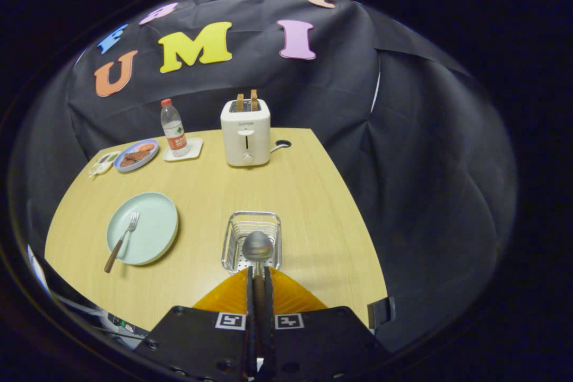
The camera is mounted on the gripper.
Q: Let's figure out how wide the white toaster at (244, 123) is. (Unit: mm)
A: 118 mm
